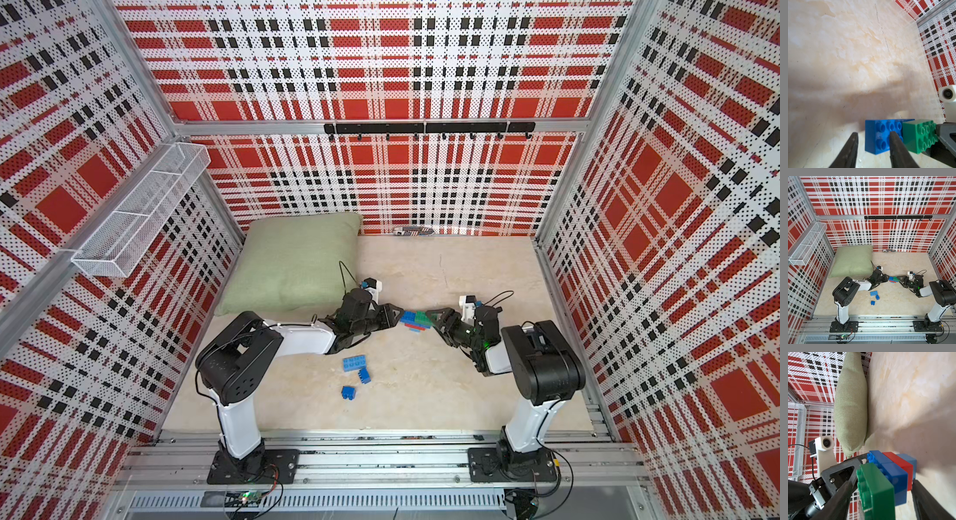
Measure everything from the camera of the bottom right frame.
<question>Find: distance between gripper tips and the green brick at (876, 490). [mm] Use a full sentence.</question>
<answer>From the end effector fingertips to the green brick at (876, 490) it is 33 millimetres.</answer>
